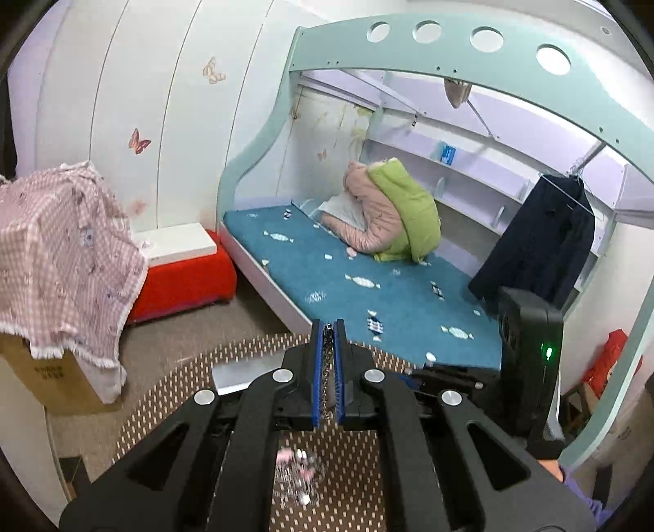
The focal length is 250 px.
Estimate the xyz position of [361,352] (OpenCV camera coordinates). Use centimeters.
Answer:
(1.4, 3.5, 9.3)

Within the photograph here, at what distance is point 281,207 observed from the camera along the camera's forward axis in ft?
5.462

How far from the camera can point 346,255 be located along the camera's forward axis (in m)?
1.351

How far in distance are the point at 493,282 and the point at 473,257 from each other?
0.443 metres

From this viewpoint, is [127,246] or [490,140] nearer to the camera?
[127,246]

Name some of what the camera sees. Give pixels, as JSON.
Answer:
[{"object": "thin silver chain", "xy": [327, 368]}]

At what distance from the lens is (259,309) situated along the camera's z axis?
143.1 centimetres

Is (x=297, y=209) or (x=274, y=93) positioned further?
(x=297, y=209)

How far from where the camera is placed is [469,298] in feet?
4.202

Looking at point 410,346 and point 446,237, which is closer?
point 410,346

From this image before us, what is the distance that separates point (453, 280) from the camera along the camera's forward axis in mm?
1420

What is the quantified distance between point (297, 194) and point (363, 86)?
3.163 ft

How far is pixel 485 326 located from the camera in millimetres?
1072

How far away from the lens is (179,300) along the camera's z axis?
1.110 m

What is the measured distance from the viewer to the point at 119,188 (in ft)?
2.970

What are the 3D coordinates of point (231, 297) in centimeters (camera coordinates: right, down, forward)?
(-55.3, 19.8, 138.0)

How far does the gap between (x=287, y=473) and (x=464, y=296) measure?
1.358 meters

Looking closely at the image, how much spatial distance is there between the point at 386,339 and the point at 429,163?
1.290 m
